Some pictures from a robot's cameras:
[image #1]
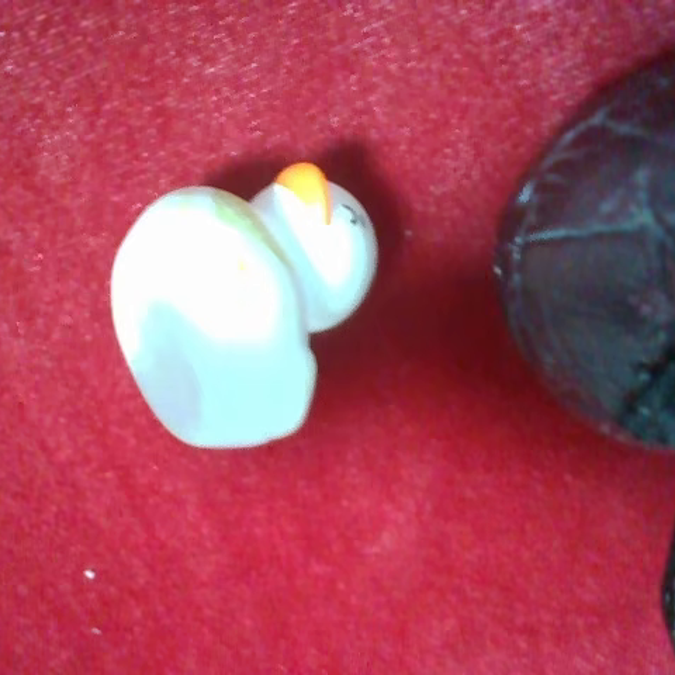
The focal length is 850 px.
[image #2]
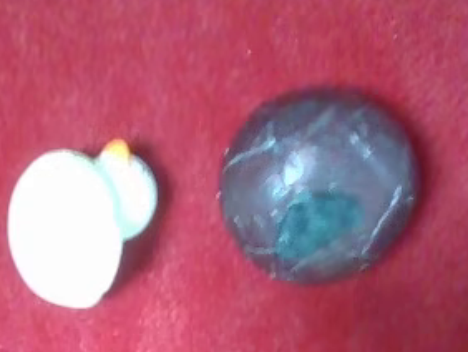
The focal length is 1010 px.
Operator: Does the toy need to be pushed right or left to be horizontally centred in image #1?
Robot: Right.
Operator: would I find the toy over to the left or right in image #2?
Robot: Right.
